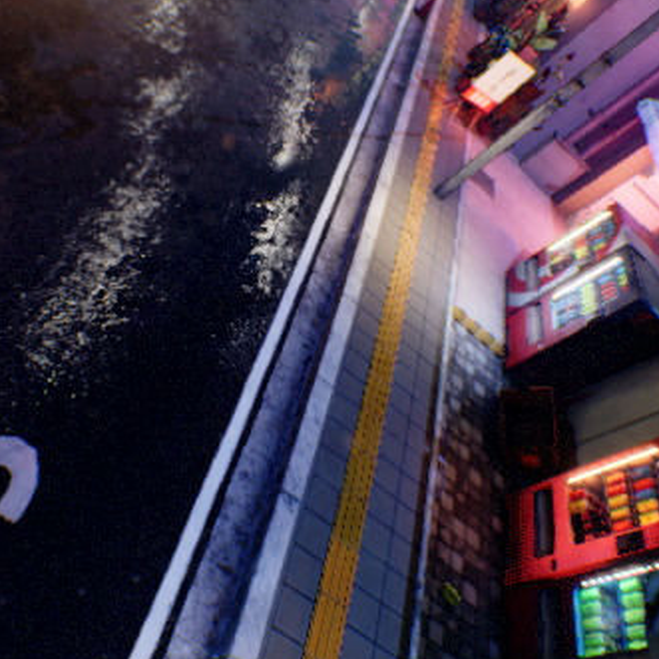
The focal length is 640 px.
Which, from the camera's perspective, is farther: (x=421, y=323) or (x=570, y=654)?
(x=421, y=323)

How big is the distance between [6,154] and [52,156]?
0.45 m

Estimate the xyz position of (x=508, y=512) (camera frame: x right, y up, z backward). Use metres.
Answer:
(1.98, -2.01, -7.57)

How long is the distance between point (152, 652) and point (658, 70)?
1294cm

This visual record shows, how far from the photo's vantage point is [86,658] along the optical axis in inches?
169

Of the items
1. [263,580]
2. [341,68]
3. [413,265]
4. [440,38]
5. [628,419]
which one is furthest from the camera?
[440,38]

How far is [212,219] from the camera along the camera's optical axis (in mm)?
7071

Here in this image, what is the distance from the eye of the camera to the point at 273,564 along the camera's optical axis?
210 inches

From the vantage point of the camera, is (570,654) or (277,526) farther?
(570,654)

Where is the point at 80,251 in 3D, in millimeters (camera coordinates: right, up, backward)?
(-2311, 730, -5683)

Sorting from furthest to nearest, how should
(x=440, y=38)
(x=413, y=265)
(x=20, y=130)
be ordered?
(x=440, y=38) → (x=413, y=265) → (x=20, y=130)

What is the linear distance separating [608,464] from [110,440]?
500cm

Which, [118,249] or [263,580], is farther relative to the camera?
[118,249]

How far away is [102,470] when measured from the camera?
193 inches

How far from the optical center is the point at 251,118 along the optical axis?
8.59 metres

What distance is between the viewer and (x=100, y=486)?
4851 mm

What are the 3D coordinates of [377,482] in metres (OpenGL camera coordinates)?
(0.45, -1.49, -6.56)

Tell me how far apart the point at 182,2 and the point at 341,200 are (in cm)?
375

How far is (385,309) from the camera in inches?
318

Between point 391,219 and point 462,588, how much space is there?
4.93 m

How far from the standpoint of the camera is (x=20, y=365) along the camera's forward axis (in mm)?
4838

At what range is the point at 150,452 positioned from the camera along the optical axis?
207 inches

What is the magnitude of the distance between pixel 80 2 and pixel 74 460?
574 centimetres
